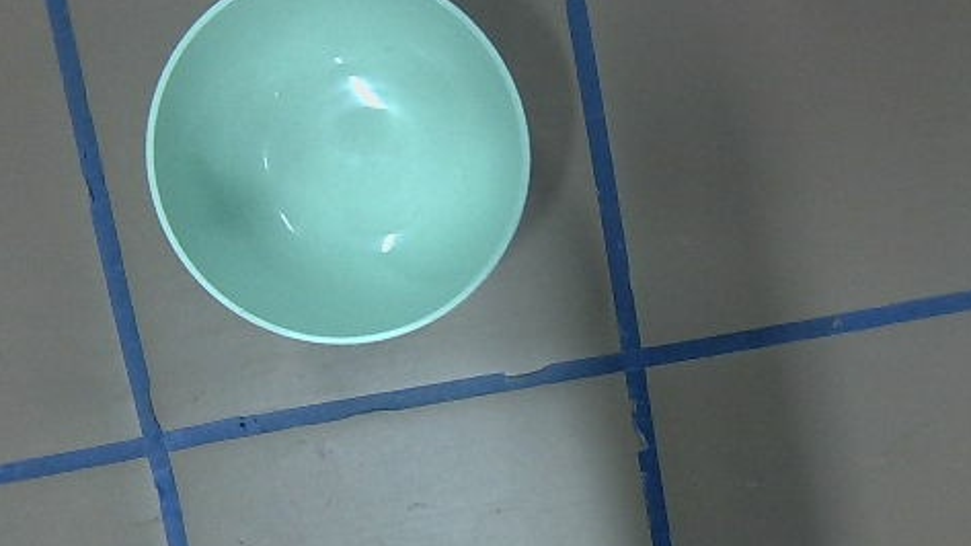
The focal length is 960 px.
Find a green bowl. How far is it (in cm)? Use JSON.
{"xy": [339, 136], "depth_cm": 45.0}
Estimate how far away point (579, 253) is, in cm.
47.0
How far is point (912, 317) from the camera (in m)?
0.472
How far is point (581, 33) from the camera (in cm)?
45.4
